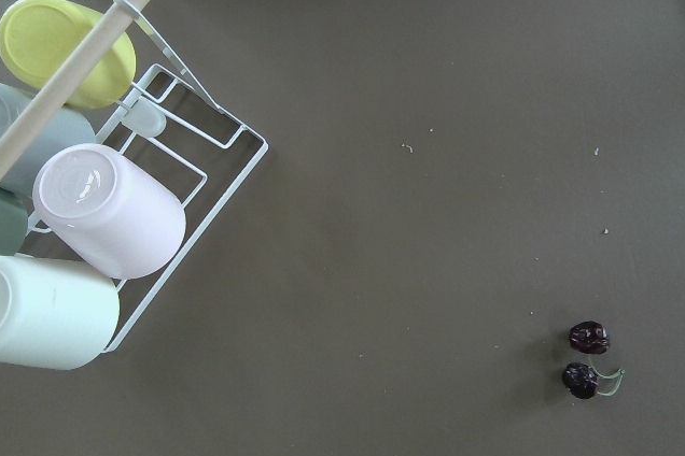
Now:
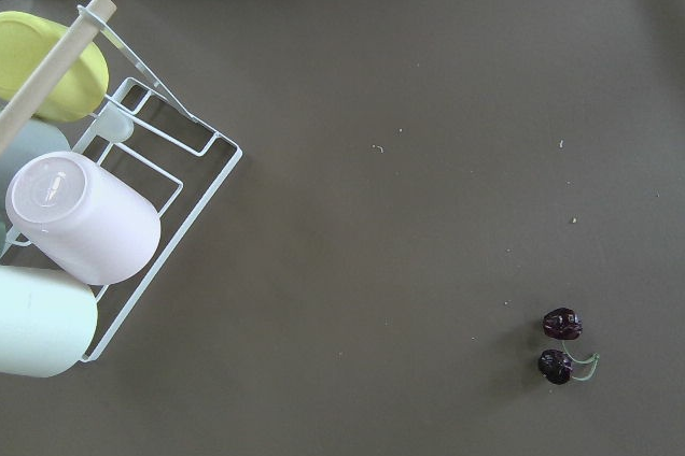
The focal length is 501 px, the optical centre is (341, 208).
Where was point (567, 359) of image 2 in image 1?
[592, 374]
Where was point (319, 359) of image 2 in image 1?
[338, 361]
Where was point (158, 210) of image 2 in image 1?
[182, 201]
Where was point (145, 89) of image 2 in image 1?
[171, 77]
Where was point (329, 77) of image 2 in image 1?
[359, 72]
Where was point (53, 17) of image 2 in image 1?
out of view
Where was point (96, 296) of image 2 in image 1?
[117, 288]
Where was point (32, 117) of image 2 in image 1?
[62, 107]
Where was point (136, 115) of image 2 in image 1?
[161, 104]
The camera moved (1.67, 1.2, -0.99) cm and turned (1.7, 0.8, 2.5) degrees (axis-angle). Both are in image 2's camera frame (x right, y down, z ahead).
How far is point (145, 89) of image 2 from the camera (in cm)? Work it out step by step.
Same point in image 1: (171, 77)
Lens distortion: small
Without the rotation = (171, 77) rotated by (-1.7, -0.8, -2.5) degrees = (159, 100)
Disparity in x = 159 − 145 = 14 px
Pixels from centre = 159 − 341 = -182 px
Depth = (focal length × move right − pixels from centre × move ahead) / disparity = (501 × 1.67 − (-182) × (-0.99)) / 14 = (836.67 − 180.18) / 14 = 656.49 / 14 = 46.9 cm
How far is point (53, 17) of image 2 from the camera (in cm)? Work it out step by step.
Same point in image 1: out of view, so can't triangulate
Estimated depth ≈ 49.7 cm
